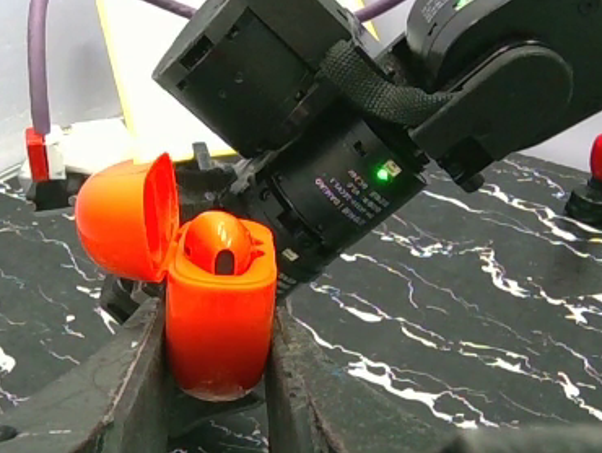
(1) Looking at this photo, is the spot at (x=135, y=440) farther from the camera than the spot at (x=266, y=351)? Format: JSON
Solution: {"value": false}
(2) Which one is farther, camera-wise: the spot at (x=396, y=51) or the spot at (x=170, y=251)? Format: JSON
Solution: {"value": "spot at (x=396, y=51)"}
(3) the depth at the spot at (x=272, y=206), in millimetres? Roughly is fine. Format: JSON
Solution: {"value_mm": 279}
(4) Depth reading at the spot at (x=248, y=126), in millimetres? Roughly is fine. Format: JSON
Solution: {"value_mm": 252}
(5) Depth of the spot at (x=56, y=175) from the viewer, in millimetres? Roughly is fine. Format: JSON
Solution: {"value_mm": 256}
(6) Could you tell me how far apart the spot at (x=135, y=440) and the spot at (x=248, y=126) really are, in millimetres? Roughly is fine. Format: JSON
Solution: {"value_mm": 177}
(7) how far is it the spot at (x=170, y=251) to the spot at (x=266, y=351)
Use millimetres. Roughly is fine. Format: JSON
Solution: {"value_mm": 26}
